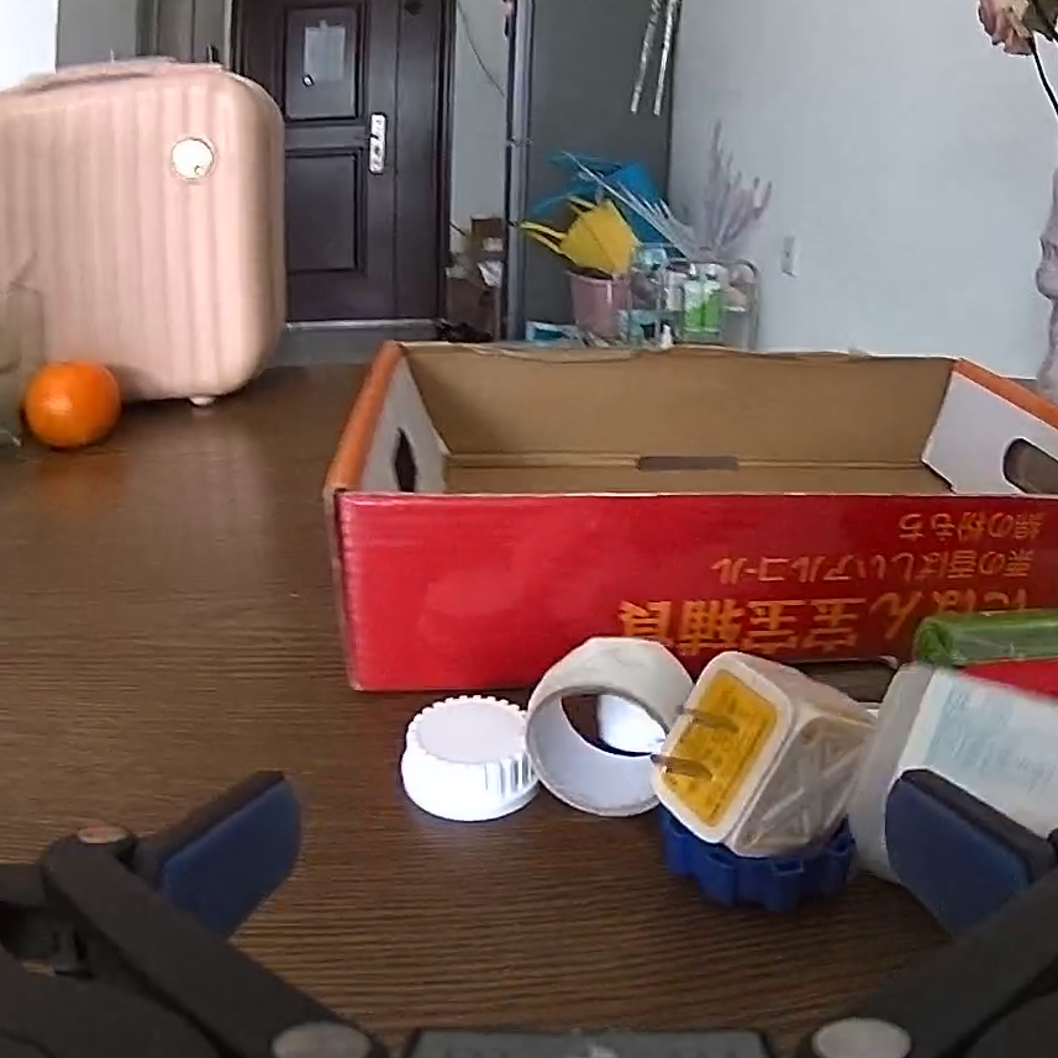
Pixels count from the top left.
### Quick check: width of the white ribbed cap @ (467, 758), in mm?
36 mm

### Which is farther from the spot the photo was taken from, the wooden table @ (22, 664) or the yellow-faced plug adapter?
The wooden table

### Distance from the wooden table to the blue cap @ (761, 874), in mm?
269 mm

